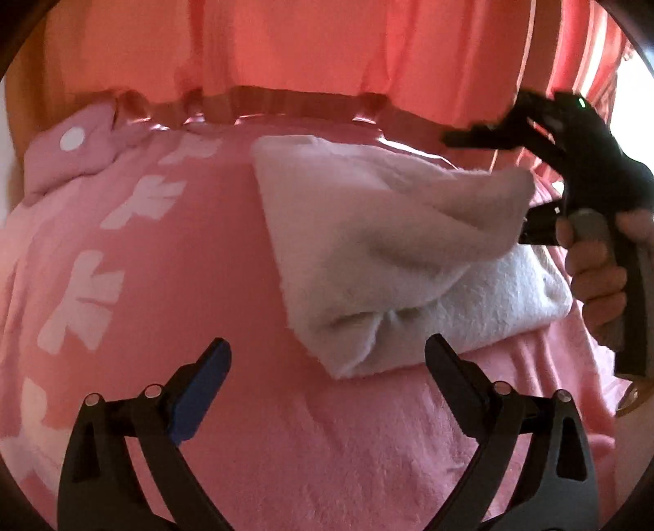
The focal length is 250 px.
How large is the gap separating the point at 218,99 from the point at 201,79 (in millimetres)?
52

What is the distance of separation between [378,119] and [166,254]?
448 mm

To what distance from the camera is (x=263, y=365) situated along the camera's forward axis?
0.155 meters

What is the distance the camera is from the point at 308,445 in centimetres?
12.5

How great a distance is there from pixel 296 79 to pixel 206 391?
0.454 metres

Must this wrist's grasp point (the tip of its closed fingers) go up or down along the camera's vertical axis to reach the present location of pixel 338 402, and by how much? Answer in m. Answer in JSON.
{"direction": "down", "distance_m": 0.054}

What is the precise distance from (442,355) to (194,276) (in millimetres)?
188

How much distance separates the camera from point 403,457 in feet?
0.410

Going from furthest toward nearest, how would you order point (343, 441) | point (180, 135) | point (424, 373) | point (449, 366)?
point (180, 135), point (424, 373), point (343, 441), point (449, 366)

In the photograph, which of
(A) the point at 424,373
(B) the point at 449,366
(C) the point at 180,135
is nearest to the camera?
(B) the point at 449,366

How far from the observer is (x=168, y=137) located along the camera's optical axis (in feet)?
1.117

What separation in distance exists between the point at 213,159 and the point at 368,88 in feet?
1.009

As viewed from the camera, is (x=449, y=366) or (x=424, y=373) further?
(x=424, y=373)

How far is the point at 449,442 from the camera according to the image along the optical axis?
13.3 cm

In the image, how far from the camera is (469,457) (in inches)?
4.87

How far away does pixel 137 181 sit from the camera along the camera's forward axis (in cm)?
26.4

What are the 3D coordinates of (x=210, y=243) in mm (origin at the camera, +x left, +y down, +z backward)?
(108, -22, -218)

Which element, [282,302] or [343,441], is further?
[282,302]

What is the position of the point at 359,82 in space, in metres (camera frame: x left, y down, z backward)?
(-0.061, -0.334, -0.365)

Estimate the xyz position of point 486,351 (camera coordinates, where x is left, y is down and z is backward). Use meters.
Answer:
(-0.145, 0.077, -0.185)

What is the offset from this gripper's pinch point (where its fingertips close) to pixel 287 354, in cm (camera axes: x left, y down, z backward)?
(2.6, 2.5, -3.4)

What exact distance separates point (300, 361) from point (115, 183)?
0.354m

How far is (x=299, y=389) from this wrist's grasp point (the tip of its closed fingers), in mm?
51

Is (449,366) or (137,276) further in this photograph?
(137,276)

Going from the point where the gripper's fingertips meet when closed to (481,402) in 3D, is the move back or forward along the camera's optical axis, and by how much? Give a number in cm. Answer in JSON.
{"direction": "back", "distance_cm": 7.1}

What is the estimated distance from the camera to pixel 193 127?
1.209 ft

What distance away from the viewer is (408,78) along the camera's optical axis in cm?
34.3
